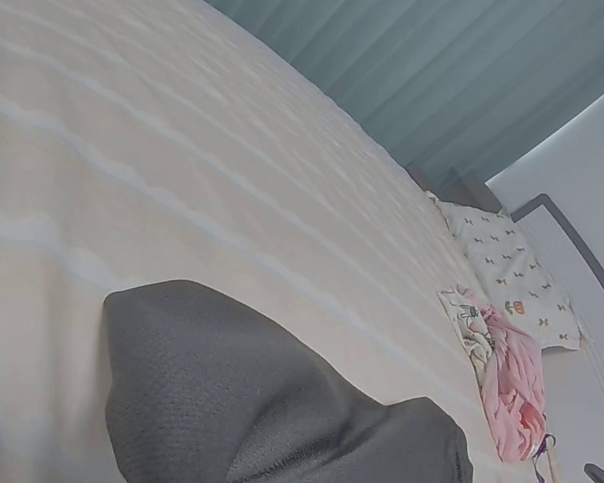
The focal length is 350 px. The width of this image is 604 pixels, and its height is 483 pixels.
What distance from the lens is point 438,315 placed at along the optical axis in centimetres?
53.5

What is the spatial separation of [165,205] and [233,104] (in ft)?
0.831

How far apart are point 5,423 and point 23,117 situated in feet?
0.532

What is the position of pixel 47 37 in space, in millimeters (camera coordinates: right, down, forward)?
(-185, -180, 219)

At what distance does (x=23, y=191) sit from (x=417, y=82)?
1716mm

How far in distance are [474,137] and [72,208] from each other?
6.518 ft

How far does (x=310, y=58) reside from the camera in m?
1.435

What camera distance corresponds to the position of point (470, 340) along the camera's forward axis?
578 millimetres

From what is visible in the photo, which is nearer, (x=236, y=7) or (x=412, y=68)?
(x=236, y=7)

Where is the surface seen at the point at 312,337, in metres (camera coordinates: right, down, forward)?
(0.008, 0.062, 0.227)

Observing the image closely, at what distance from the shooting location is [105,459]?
0.086 meters

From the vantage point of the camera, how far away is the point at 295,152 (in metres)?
0.453

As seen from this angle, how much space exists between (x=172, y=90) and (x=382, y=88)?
144.2 cm

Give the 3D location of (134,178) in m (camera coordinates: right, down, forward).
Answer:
(-0.093, -0.040, 0.186)

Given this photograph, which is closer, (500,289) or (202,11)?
(202,11)

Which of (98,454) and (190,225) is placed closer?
(98,454)

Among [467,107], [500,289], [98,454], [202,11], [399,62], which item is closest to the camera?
[98,454]

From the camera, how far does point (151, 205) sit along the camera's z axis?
0.183m

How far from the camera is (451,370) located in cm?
44.5

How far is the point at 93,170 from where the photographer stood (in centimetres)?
16.5

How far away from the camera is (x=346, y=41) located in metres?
1.410

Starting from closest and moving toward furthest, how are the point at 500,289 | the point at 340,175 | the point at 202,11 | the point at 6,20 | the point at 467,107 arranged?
1. the point at 6,20
2. the point at 340,175
3. the point at 202,11
4. the point at 500,289
5. the point at 467,107

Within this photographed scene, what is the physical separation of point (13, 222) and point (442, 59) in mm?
1753
